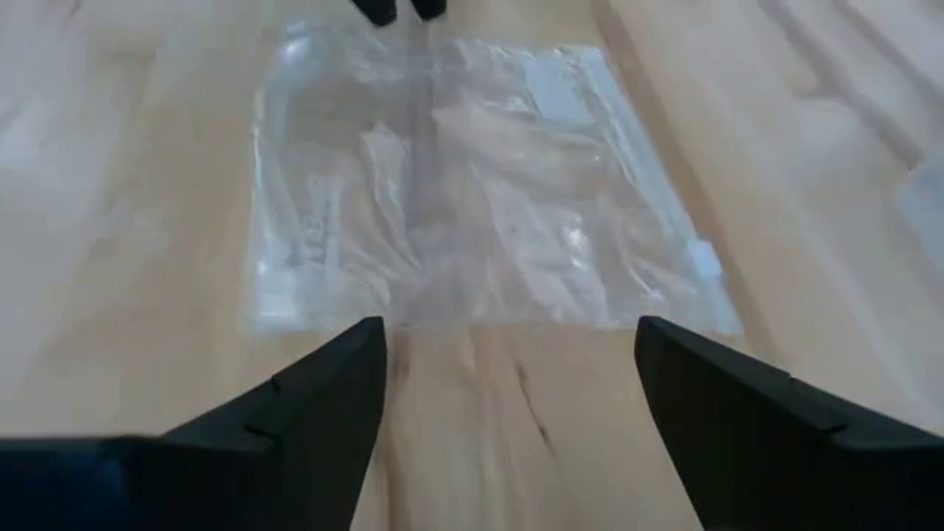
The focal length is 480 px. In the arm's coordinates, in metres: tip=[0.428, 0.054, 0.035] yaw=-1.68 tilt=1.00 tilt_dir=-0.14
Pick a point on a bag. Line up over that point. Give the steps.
Bag: at (472, 192)
Spot straight below the gripper: (499, 409)
Offset right in the image ≈ -0.008 m
Offset up in the image ≈ 0.085 m
Image right, in the arm's axes = (cos(yaw), sin(yaw)) = (cos(-1.68), sin(-1.68)) = (-0.109, -0.994)
Image up, in the arm's axes = (-sin(yaw), cos(yaw)) = (0.994, -0.109)
Move = offset right * image right + offset up * image up = -0.008 * (-0.109, -0.994) + 0.085 * (0.994, -0.109) = (0.085, -0.001) m
Target = tip + move = (0.428, 0.054) + (0.085, -0.001) = (0.513, 0.053) m
Distance to move = sqrt(0.085^2 + (-0.001)^2) = 0.085 m
Already lined up (within 0.02 m)? 0.085 >= 0.02, so no
